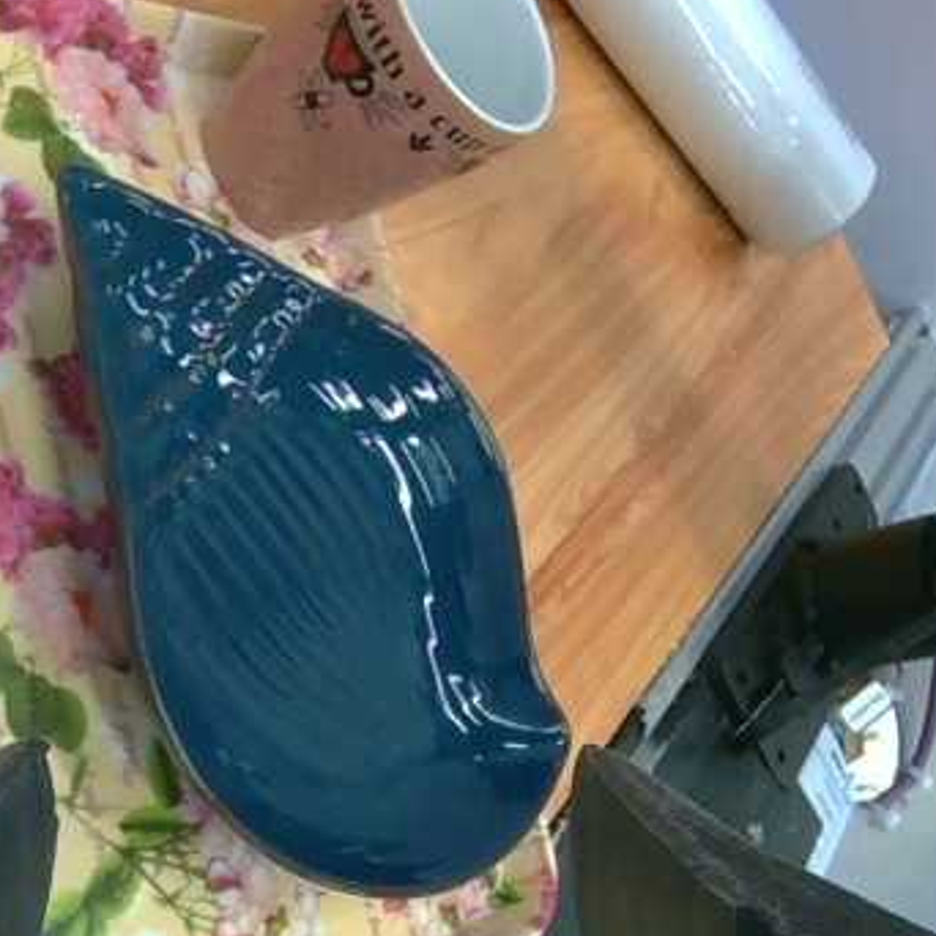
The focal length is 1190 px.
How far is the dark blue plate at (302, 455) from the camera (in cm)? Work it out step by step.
Real size ~ 17.5 cm
Edges: (244, 246), (400, 892)
Size in the image = sqrt((400 - 244)**2 + (892 - 246)**2) = 665 px
Depth = focal length * real size / size in the image = 1190 * 17.5 / 665 = 31.3 cm
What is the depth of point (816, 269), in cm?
66.2
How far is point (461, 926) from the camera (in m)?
0.366
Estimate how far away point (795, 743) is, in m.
0.518
